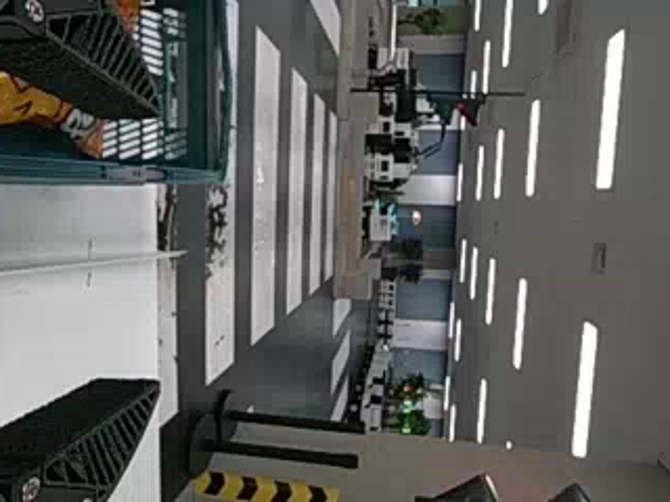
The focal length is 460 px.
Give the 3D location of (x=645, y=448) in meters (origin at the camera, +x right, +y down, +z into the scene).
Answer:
(2.031, 1.296, 2.965)

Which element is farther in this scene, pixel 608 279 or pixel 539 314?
pixel 539 314

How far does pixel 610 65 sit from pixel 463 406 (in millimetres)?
8662

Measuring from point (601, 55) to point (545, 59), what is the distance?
1.886 m

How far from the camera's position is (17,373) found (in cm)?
42.1

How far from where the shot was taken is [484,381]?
8559 millimetres

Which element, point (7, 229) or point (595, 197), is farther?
point (595, 197)

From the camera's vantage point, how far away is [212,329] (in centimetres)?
263.2

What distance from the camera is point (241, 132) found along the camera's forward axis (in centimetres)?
293.5

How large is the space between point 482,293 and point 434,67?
25.304 ft

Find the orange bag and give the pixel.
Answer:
[34,111]

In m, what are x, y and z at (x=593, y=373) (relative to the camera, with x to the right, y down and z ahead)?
(2.189, 1.039, 3.846)

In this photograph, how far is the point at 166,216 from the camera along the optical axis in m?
2.075

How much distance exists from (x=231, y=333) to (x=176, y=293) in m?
0.791

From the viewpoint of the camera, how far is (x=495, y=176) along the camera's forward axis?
8699 mm

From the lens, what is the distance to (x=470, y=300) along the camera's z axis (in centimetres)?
1114.5

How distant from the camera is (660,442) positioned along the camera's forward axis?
2.811 m

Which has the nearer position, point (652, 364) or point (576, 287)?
point (652, 364)
